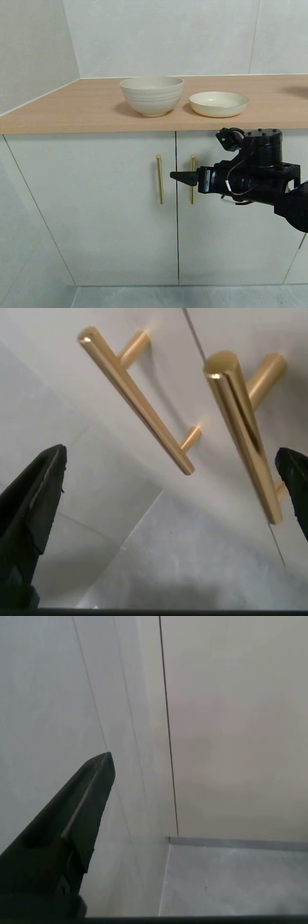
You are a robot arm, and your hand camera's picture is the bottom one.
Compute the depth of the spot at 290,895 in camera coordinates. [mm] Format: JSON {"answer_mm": 714}
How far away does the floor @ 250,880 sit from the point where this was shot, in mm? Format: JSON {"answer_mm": 755}
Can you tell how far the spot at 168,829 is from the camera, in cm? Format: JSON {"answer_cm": 76.0}
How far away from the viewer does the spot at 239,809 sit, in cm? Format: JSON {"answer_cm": 66.2}
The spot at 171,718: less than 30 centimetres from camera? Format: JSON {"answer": false}
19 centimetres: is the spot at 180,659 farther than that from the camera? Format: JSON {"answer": true}
